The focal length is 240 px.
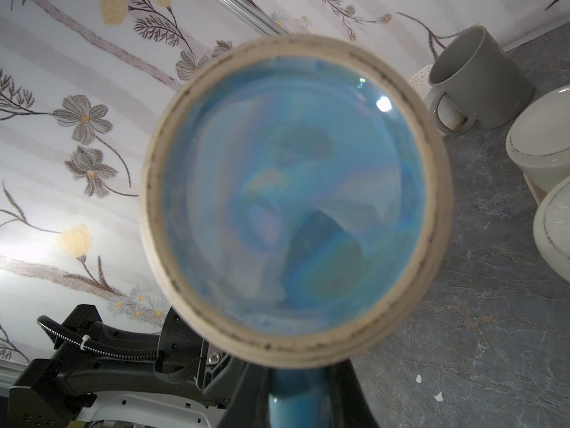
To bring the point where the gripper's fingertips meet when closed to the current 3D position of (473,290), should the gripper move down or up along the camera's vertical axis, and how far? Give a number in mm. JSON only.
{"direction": "down", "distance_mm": 38}

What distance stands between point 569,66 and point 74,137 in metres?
0.923

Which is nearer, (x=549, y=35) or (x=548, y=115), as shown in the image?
(x=548, y=115)

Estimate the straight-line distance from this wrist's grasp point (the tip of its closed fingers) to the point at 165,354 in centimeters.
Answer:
20.9

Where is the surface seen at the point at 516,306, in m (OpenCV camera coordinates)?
(0.239, 0.089, 0.238)

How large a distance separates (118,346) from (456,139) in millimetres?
559

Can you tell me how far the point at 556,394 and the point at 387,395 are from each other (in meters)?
0.183

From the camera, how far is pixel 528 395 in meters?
0.206

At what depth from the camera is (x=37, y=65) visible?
0.565m

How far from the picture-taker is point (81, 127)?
60.1 centimetres

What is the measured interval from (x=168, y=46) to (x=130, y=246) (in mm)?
497

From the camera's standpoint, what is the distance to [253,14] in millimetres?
658

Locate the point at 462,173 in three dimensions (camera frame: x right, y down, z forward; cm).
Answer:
(27.8, -5.9, 36.0)

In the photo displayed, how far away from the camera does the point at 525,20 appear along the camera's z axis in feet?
1.223

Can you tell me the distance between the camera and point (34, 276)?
624 millimetres

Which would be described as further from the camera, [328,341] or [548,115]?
[548,115]

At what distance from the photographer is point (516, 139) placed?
220mm

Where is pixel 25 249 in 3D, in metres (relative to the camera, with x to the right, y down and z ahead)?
(-0.619, 0.079, 0.611)

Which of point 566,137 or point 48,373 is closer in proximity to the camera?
point 566,137

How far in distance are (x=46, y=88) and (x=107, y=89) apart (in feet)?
0.395

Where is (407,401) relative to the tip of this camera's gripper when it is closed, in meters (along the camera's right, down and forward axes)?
(0.148, 0.171, 0.204)

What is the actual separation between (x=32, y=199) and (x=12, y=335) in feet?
1.042

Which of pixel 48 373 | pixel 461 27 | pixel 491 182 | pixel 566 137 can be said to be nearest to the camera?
pixel 566 137

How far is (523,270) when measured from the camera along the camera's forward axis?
24.4 centimetres

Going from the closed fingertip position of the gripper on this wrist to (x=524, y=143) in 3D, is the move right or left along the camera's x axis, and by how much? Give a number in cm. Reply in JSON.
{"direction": "right", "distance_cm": 21.8}

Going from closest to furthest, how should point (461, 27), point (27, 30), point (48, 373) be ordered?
point (48, 373) → point (461, 27) → point (27, 30)

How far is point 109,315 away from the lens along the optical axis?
677mm
